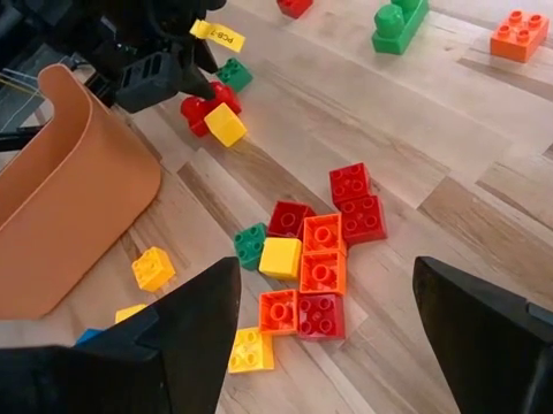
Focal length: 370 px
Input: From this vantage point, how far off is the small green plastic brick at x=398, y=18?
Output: 13.8 inches
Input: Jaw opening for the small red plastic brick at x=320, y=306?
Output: 1.3 inches
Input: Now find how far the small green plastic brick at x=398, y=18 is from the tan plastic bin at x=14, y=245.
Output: 16.5 inches
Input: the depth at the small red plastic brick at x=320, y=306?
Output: 11.1 inches
